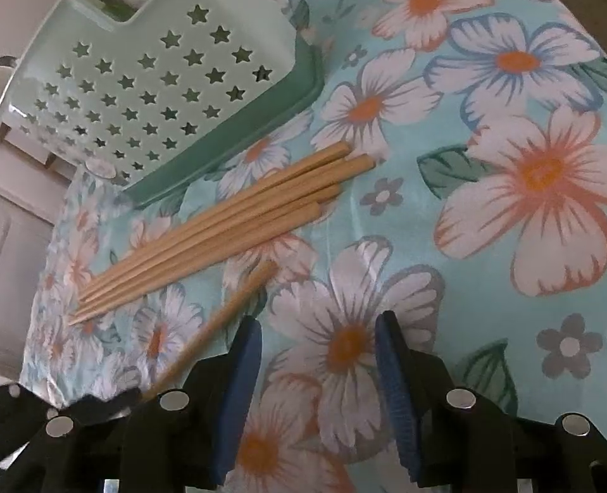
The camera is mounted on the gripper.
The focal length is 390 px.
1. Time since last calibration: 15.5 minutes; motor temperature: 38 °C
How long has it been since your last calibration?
It has been 15.5 minutes since the last calibration.
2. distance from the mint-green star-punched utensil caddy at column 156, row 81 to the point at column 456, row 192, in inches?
6.2 inches
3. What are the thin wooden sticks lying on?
A floral tablecloth
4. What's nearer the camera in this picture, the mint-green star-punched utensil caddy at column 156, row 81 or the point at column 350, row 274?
the point at column 350, row 274
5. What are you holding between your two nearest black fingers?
Nothing
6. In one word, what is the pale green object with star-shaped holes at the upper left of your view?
Basket
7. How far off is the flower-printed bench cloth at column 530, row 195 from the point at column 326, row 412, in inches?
3.8 inches
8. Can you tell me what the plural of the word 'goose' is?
The plural of 'goose' is 'geese'.
